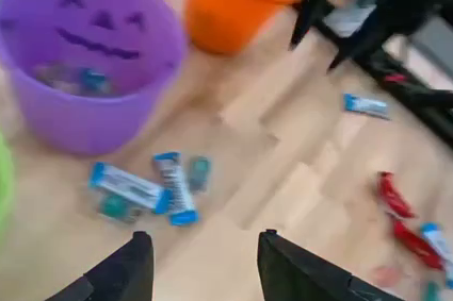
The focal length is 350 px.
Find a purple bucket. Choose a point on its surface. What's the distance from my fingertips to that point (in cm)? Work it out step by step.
Where the fingertips would meet: at (207, 246), depth ≈ 11.0 cm
Purple bucket: at (110, 32), depth ≈ 41.3 cm
Ahead = object depth - fingertip depth = 41.3 - 11.0 = 30.3 cm
Right of the fingertips ≈ -8.9 cm
Down from the fingertips ≈ -20.4 cm
Total distance = √(ahead² + right² + down²) = √(30.3² + (-8.9)² + (-20.4)²) = 37.6 cm
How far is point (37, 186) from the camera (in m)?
0.376
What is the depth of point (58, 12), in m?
0.378
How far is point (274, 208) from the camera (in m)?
0.459
